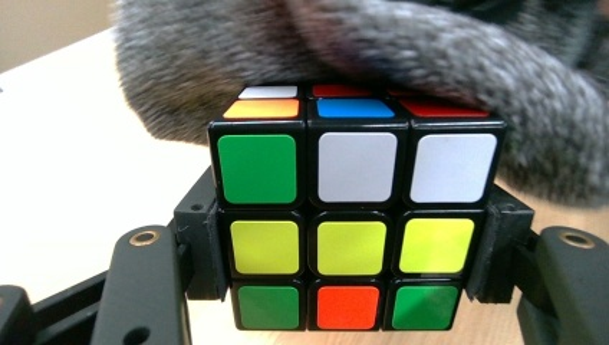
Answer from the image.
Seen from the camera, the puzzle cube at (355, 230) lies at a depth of 2.9 inches.
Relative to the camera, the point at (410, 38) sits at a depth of 2.9 inches.
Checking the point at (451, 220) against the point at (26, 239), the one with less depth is the point at (451, 220).
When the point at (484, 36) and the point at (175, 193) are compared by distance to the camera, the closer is the point at (484, 36).
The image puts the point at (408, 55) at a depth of 3.0 inches.
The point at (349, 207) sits 2.8 inches from the camera.
